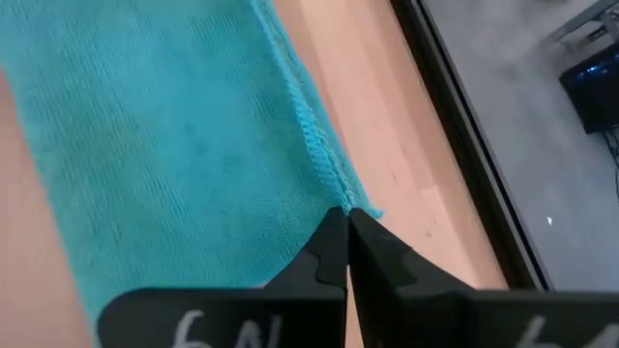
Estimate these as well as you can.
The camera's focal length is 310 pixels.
Q: Quick one: the spot at (368, 233) nearer the lens than the spot at (137, 87)?
A: No B: Yes
A: B
Q: Say the depth of the spot at (432, 68).
A: 62mm B: 131mm C: 276mm
A: C
Q: If you measured from the camera, would the spot at (574, 15) or the spot at (212, 131) be closer?
A: the spot at (212, 131) B: the spot at (574, 15)
A: A
Q: Say the depth of the spot at (614, 143).
A: 1338mm B: 782mm C: 2288mm D: 3914mm
A: C
Q: The spot at (533, 29) closer than 1000mm to the lens?
A: Yes B: No
A: B
Q: If you measured straight from the spot at (533, 29) to the spot at (614, 143) with a ruler, what would you get?
A: 1051mm B: 1692mm
A: A
Q: how far apart the spot at (137, 87) and the spot at (574, 15)
A: 12111mm B: 3450mm C: 6464mm D: 1841mm
A: B
